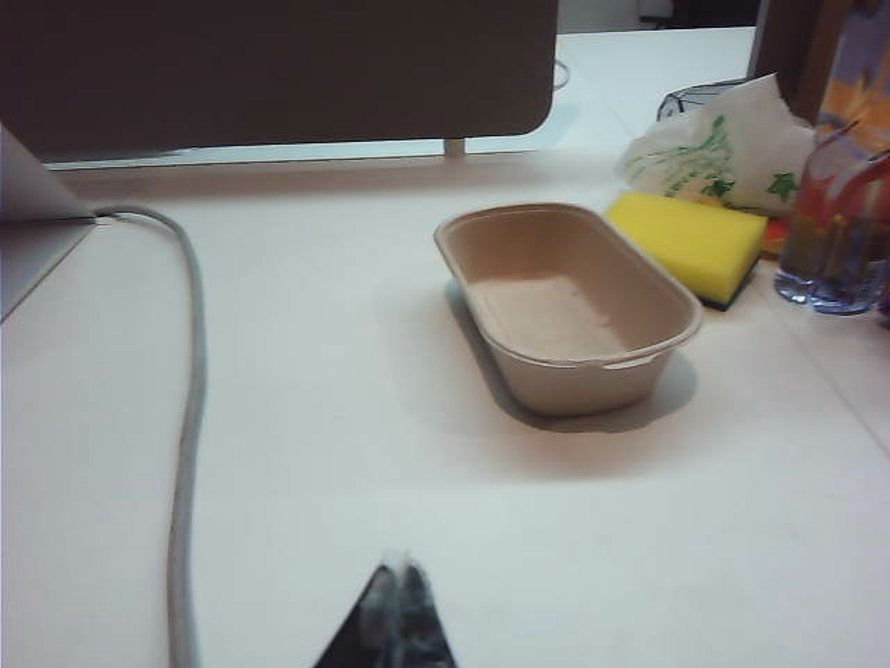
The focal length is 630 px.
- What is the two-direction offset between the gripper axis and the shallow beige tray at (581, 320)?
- 8.5 centimeters to the right, 12.1 centimeters down
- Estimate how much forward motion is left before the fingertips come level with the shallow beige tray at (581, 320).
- 28.4 centimeters
